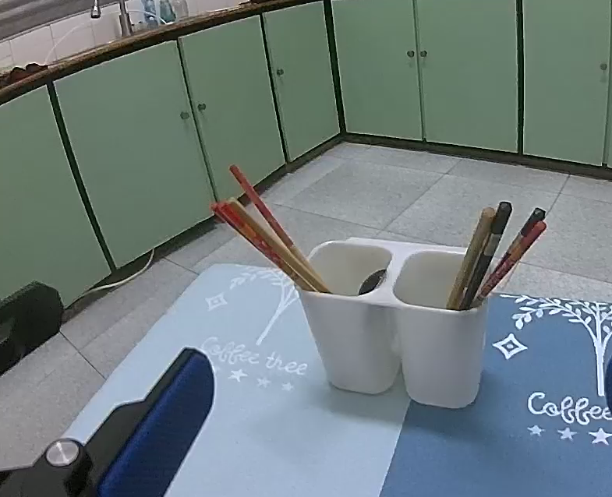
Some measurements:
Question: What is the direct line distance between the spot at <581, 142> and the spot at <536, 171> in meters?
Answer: 0.24

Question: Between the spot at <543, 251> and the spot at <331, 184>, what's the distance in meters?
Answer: 0.99

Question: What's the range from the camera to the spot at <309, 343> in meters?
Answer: 0.50

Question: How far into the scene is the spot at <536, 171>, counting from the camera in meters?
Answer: 1.83

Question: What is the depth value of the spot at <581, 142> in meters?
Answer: 1.64

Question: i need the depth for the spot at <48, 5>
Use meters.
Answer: 1.63

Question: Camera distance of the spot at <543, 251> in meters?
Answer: 1.36

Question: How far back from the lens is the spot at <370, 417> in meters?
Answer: 0.40

